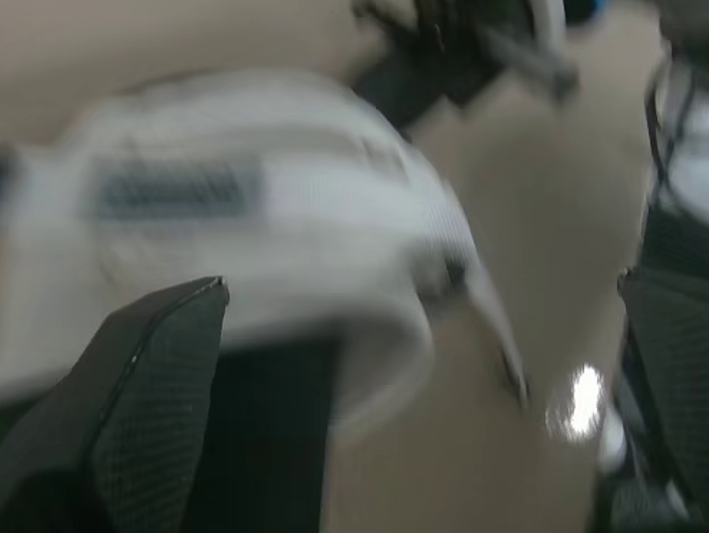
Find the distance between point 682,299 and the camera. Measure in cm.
It's roughly 8.1 cm from the lens.

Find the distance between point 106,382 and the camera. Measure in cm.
It's roughly 6.4 cm from the lens.

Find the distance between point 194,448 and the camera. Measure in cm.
It's roughly 8.5 cm from the lens.

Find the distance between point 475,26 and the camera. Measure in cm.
It's roughly 20.9 cm from the lens.

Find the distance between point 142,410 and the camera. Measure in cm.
It's roughly 6.8 cm from the lens.

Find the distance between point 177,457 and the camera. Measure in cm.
It's roughly 7.8 cm from the lens.

